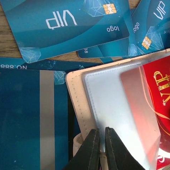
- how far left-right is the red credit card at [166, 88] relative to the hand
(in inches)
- Right 2.1 in
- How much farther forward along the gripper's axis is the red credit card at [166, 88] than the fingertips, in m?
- 0.034 m
